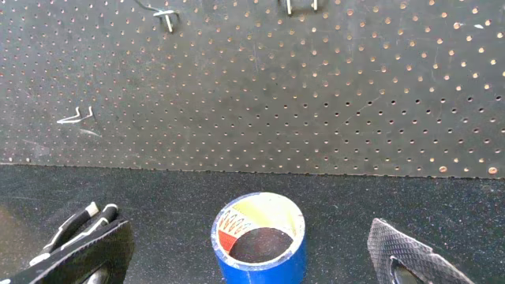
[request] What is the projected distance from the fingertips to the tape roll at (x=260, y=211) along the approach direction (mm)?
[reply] approx. 138 mm
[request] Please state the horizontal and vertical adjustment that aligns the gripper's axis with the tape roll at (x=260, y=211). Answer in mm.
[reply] right by 7 mm and down by 123 mm
